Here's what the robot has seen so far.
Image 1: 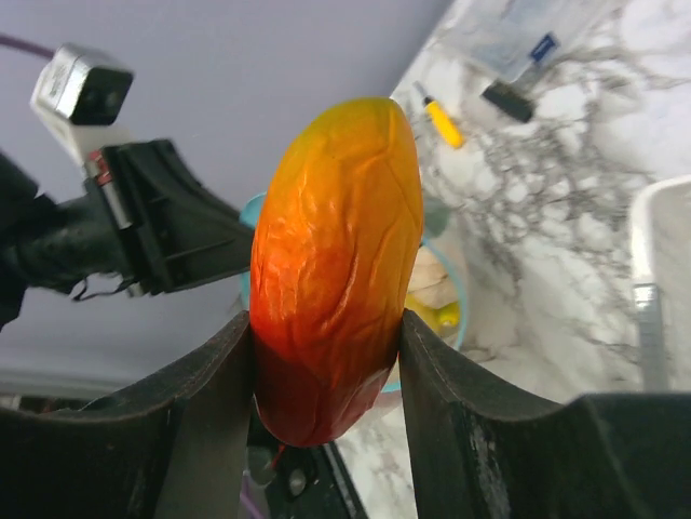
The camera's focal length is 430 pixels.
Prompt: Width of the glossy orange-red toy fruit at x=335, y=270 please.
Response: 48 mm.

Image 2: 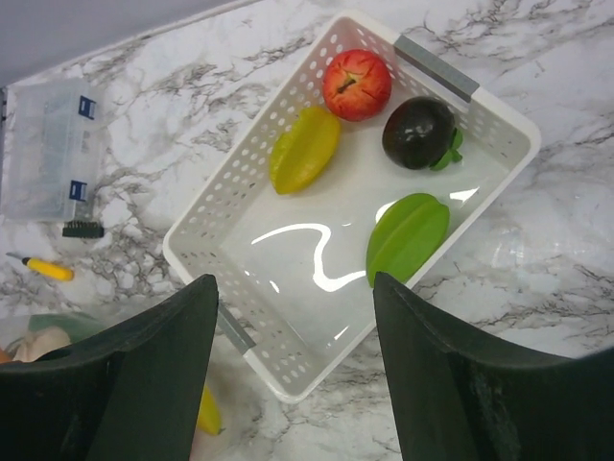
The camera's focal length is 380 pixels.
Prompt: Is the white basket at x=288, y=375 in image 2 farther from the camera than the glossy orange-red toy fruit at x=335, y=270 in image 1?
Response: Yes.

